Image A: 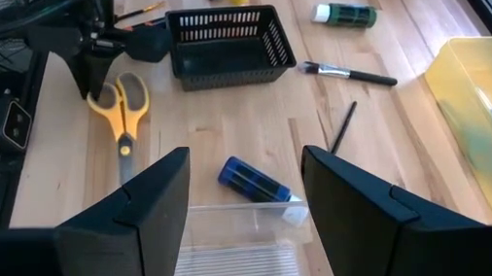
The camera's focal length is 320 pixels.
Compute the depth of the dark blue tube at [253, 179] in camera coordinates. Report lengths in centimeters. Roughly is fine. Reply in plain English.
I'd estimate 34 centimetres.
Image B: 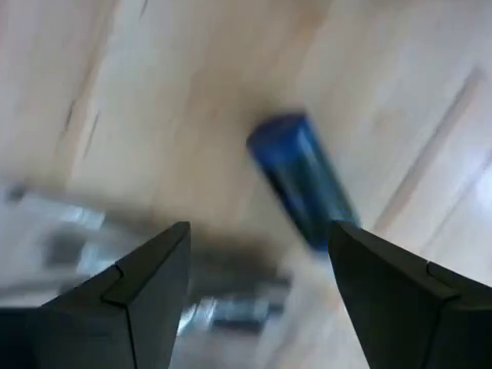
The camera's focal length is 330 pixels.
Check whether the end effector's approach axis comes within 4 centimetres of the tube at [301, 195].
yes
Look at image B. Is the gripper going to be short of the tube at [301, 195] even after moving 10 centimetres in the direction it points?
no
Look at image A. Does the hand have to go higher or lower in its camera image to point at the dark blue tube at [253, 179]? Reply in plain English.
Down from the camera's view.
